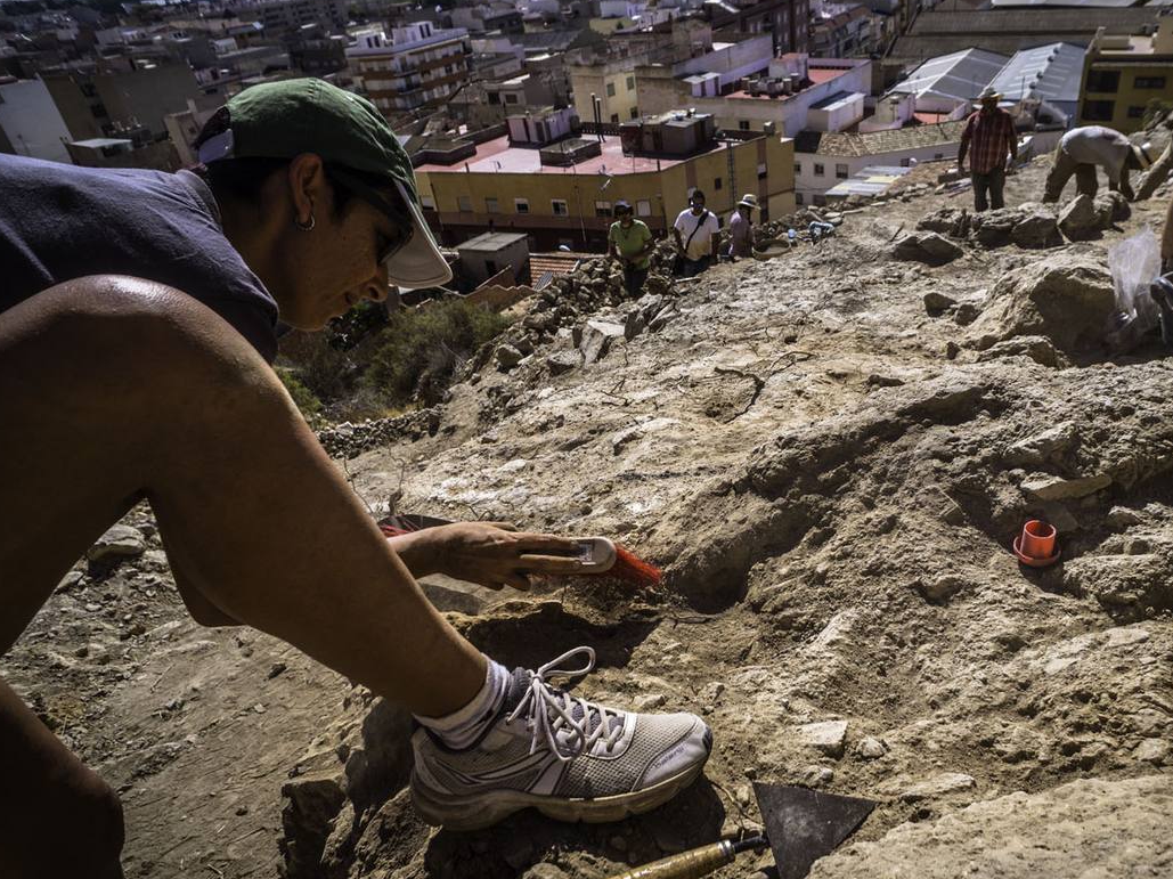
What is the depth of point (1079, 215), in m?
5.50
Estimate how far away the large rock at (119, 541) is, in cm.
397.2
